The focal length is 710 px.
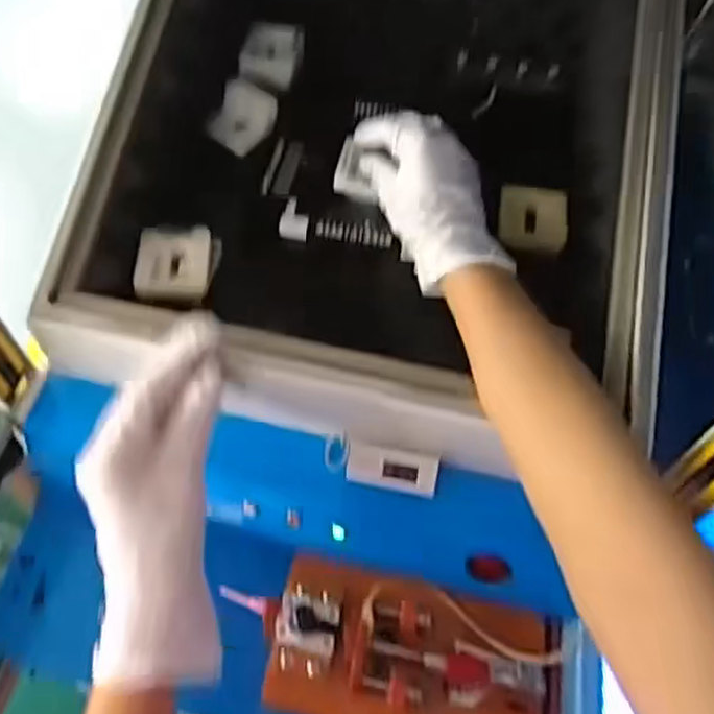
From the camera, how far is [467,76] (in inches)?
25.19

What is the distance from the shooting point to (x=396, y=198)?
19.16 inches

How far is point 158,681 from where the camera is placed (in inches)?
15.00

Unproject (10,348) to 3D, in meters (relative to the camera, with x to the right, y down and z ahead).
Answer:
(-0.230, -0.010, 0.465)

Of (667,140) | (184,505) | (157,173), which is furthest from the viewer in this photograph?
(157,173)

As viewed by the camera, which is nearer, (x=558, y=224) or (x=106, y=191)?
(x=106, y=191)

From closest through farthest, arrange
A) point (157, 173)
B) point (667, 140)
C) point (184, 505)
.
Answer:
point (184, 505) < point (667, 140) < point (157, 173)

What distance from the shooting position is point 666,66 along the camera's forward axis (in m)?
0.464

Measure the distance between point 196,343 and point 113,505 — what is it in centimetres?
9.2

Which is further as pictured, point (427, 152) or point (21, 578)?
point (21, 578)

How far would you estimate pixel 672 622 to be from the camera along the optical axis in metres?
0.325

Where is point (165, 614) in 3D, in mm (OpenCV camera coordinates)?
(-96, 120, 376)

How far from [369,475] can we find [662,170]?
27.0 cm

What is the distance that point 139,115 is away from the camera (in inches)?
18.96

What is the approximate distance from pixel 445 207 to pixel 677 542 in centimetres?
23.0

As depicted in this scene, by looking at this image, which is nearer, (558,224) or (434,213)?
(434,213)

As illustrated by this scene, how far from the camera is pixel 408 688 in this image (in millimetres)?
483

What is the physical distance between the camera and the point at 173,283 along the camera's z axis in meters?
0.495

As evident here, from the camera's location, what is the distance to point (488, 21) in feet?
1.991

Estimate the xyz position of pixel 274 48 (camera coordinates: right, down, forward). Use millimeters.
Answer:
(-76, -283, 603)

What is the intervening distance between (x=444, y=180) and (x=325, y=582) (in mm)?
282

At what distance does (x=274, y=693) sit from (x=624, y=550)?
25.5 cm

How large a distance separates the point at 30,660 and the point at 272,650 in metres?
0.176
